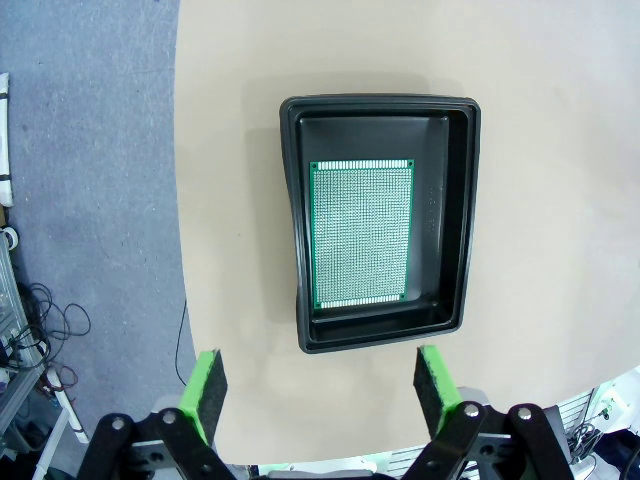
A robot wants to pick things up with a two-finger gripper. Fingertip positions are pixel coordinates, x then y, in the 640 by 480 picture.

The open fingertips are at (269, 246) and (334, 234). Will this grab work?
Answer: Yes

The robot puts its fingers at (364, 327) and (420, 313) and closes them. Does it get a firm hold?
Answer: No

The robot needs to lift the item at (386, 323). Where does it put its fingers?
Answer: [[329, 354], [349, 298]]

